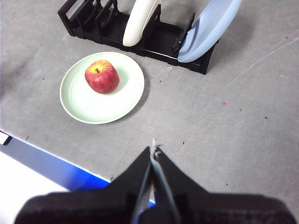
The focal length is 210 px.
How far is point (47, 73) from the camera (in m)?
0.549
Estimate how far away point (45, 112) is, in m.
0.499
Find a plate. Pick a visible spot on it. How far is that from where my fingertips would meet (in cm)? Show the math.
Where the fingertips would meet: pixel (153, 151), depth ≈ 13.4 cm
Plate: pixel (117, 95), depth ≈ 50.3 cm
Forward = object depth − fingertip depth = 50.3 − 13.4 = 36.9 cm
Right of the fingertips ≈ -8.7 cm
Down from the fingertips ≈ -6.3 cm
Distance = √(forward² + right² + down²) = √(36.9² + (-8.7)² + (-6.3)²) = 38.4 cm
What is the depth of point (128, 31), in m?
0.432
